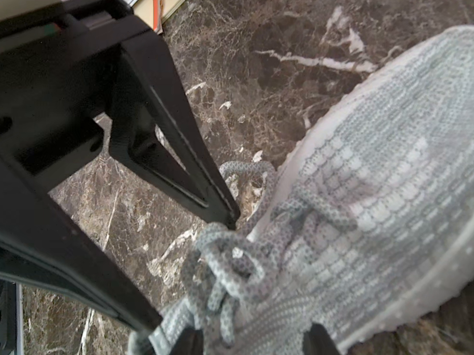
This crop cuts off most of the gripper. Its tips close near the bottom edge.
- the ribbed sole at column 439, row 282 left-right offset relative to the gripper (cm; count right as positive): +6.5
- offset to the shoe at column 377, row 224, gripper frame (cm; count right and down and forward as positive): [+4.5, -1.9, +3.0]
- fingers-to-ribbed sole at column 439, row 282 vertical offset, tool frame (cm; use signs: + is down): -0.4
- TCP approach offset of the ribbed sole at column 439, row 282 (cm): 1.9
